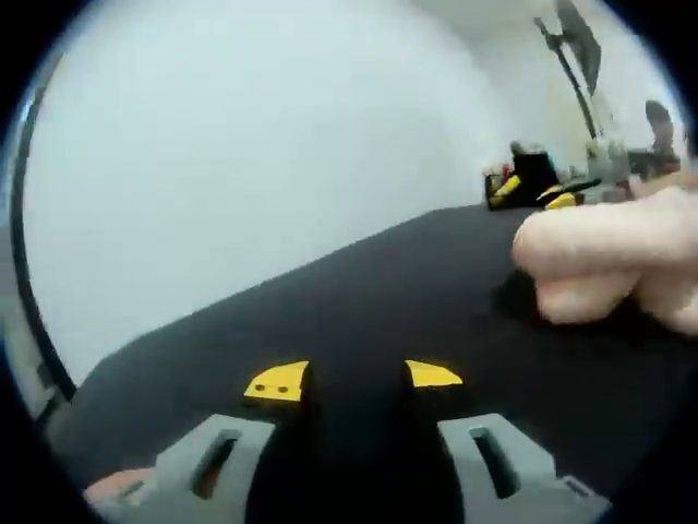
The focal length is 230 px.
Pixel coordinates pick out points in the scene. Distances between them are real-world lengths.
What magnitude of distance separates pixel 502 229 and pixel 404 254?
183 millimetres

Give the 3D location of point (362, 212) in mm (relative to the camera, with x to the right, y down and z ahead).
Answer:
(21, -139, 628)

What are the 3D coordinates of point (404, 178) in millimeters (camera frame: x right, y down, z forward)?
(161, -276, 711)

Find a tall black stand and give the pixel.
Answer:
(578, 55)

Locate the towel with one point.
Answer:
(611, 262)

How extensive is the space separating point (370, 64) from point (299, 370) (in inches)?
36.96

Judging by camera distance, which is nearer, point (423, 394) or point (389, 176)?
point (423, 394)

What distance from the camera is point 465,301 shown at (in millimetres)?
179

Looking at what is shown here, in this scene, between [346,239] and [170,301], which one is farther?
[346,239]

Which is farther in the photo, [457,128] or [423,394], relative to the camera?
[457,128]

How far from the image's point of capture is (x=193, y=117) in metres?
0.36

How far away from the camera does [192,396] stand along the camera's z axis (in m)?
0.14

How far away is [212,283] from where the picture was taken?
429mm

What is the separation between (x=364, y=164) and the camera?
0.63 meters

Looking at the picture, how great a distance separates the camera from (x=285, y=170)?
504mm

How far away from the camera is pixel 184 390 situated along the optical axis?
144 millimetres

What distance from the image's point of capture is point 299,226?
533 millimetres

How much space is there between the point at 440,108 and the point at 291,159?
774 millimetres

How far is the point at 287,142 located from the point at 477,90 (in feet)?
4.80
